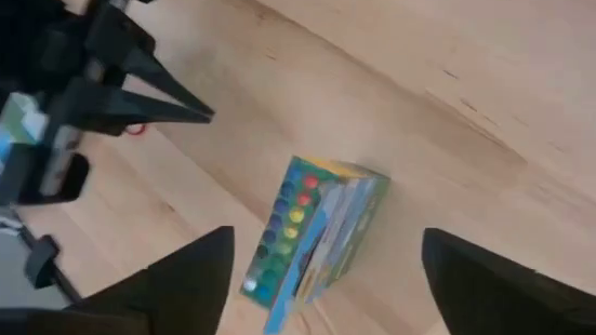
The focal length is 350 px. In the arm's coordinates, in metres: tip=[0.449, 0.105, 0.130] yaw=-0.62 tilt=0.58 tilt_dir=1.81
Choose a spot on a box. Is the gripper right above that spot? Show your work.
Box: pixel (312, 236)
Going straight down, the gripper lands at: (407, 210)
Gap right in the picture ≈ -0.022 m
Gap up in the picture ≈ -0.005 m
Picture right, in the arm's axes = (cos(yaw), sin(yaw)) = (cos(-0.62), sin(-0.62)) = (0.814, -0.581)
Picture up, in the arm's axes = (-sin(yaw), cos(yaw)) = (0.581, 0.814)
Move = gap right · picture right + gap up · picture up = -0.022 · (0.814, -0.581) + (-0.005) · (0.581, 0.814) = (-0.021, 0.009) m
Target = tip + move = (0.449, 0.105) + (-0.021, 0.009) = (0.428, 0.114) m
Length of the move = √((-0.021)² + 0.009²) = 0.023 m
Lined up (within 0.02 m)? 0.023 ≥ 0.02, so no
